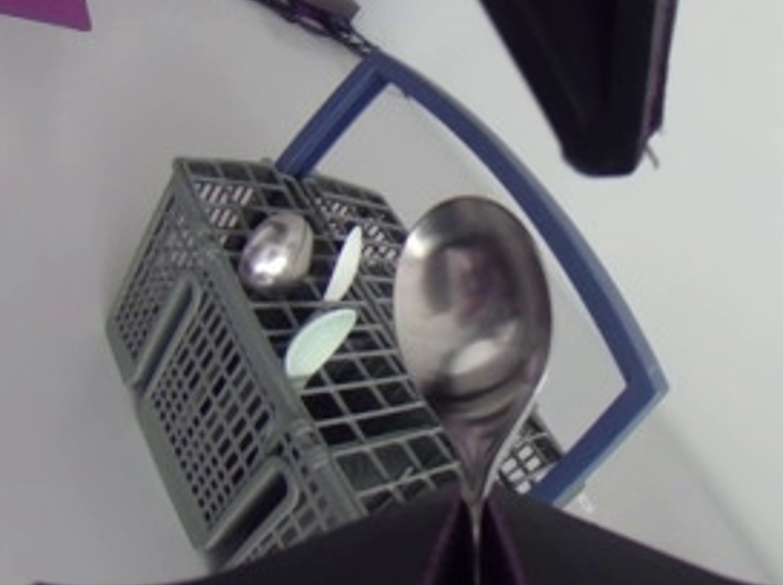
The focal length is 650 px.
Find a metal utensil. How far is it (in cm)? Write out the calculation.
Location: (273, 256)
Endpoints: (275, 216), (275, 288)
Apparent size = 288 - 216 = 72 px
Physical size ≈ 3.0 cm
Distance from the camera = focal length × physical size / apparent size = 650 × 3.0 / 72 = 27.1 cm
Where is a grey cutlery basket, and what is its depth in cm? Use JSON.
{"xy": [282, 457], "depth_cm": 23.6}
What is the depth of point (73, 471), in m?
0.26
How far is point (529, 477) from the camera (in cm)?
29.6
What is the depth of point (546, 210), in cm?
24.7
